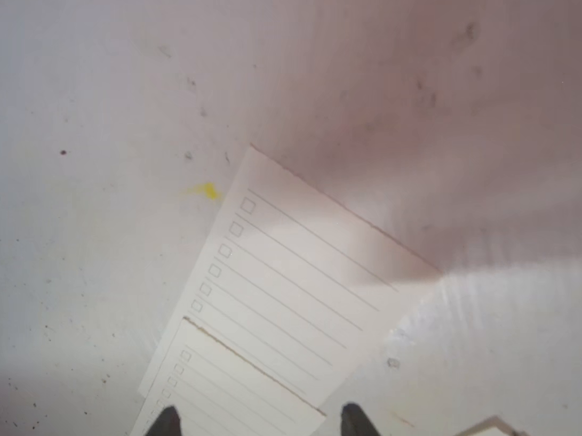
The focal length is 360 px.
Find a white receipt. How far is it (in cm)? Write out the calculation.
Pixel: (300, 287)
Edge pixels: (193, 269), (370, 351)
Span in the image = √((370 − 193)² + (351 − 269)²) = 195 px
Actual span ≈ 7.2 cm
Distance from the camera = focal length × actual span ÷ span in the image = 360 × 7.2 ÷ 195 = 13.3 cm
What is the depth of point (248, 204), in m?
0.123
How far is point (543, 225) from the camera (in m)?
0.097
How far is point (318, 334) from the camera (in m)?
0.135
